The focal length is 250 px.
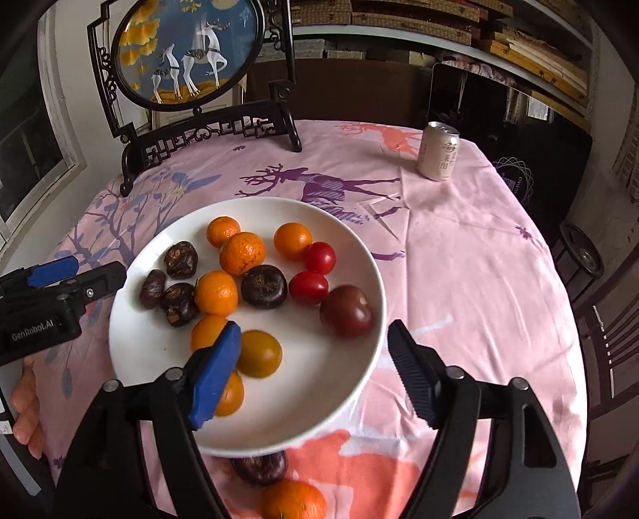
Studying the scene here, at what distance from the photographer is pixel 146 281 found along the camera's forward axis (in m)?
0.190

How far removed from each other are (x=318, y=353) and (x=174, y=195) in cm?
33.9

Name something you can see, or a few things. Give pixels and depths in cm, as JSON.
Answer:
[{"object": "pink printed tabletop", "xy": [471, 256], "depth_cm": 24.7}, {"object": "plate", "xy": [293, 416], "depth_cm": 14.4}]

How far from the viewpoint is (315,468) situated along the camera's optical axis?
0.427ft

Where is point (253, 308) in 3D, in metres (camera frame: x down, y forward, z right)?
(0.042, 0.214, -0.057)

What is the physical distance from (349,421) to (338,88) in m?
1.134

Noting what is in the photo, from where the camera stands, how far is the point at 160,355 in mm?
178

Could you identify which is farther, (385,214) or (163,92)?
(163,92)

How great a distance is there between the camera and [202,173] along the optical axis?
1.270 ft

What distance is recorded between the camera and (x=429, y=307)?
0.211 metres

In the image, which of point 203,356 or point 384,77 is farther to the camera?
point 384,77

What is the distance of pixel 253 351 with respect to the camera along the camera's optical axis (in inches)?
6.13

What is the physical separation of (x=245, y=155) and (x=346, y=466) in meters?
0.479

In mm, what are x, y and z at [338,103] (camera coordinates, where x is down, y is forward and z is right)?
(-694, 928, 100)

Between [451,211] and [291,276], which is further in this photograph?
[451,211]

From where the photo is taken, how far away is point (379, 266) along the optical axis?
243 millimetres

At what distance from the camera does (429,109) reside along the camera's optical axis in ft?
2.698

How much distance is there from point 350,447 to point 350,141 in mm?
489
